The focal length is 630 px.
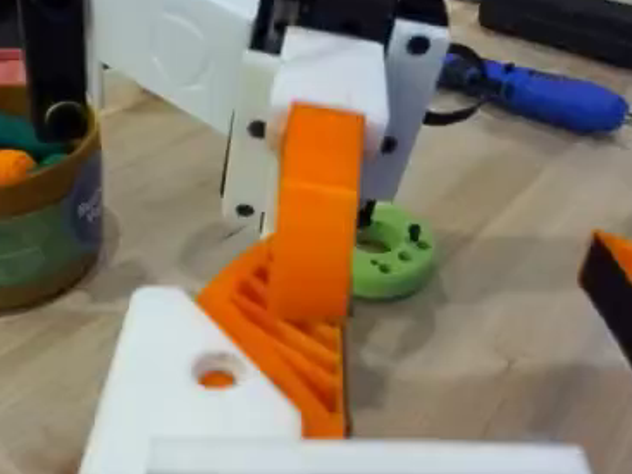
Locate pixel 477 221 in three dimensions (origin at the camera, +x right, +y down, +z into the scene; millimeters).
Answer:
(126, -12, 494)

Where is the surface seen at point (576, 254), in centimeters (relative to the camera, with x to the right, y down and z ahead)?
(19.1, 1.2, 46.8)

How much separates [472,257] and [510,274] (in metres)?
0.029

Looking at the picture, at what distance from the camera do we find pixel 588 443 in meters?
0.341

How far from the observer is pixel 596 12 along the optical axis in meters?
0.740

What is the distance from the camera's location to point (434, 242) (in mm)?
437

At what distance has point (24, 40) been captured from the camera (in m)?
0.280

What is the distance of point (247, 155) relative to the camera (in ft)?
0.778

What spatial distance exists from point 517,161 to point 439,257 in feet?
0.547

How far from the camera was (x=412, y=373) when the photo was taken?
0.371 metres

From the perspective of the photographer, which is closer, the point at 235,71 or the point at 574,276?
the point at 235,71

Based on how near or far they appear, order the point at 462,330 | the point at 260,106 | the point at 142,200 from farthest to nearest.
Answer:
the point at 142,200 > the point at 462,330 > the point at 260,106

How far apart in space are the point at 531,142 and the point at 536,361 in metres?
0.280

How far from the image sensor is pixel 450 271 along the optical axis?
0.445 meters

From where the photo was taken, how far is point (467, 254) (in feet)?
1.510

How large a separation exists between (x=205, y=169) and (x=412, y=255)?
0.207 metres

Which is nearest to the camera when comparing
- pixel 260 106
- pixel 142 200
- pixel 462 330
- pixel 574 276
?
pixel 260 106

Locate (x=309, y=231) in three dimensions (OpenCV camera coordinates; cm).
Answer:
(-0.2, -0.1, 14.5)

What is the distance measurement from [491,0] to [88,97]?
2.147ft

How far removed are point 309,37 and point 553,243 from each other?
0.338 metres

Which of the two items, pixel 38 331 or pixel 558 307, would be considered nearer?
pixel 38 331

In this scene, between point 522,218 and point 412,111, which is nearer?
point 412,111

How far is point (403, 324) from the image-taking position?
1.319 feet
